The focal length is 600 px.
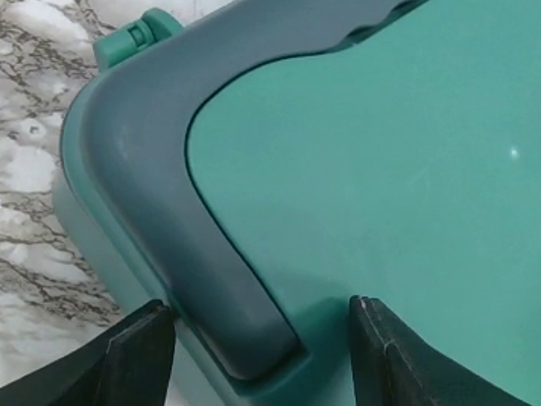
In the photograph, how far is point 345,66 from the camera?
15.2 centimetres

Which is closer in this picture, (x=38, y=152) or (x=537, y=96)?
(x=537, y=96)

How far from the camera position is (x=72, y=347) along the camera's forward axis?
0.27m

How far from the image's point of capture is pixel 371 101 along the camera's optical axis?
154mm

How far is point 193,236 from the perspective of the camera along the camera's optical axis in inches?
5.23

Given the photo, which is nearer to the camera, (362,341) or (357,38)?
(362,341)

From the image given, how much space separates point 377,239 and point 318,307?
0.02 meters

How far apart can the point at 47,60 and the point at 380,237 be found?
19.2cm

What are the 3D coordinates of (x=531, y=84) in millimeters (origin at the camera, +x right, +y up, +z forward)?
(78, 35, 178)

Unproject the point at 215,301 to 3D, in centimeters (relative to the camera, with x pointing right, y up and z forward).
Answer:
(-1.2, -2.2, 13.4)

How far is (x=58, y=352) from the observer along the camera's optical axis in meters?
0.26

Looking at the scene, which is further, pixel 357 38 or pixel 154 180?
pixel 357 38

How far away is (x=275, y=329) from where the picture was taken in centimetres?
13.8

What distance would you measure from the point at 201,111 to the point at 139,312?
4.7 centimetres

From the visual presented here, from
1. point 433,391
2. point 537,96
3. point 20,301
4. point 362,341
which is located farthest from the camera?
point 20,301

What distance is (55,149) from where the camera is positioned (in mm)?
272

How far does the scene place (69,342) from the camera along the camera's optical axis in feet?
0.87

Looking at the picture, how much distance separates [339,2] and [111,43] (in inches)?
2.55

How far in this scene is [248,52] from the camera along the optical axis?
142mm

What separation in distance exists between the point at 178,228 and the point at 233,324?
25 millimetres

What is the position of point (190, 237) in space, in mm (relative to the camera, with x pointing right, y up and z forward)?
(-18, -8, 133)

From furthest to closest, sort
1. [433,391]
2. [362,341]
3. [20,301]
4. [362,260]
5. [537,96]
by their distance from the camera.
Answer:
1. [20,301]
2. [537,96]
3. [362,260]
4. [362,341]
5. [433,391]

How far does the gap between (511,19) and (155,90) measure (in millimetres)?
110
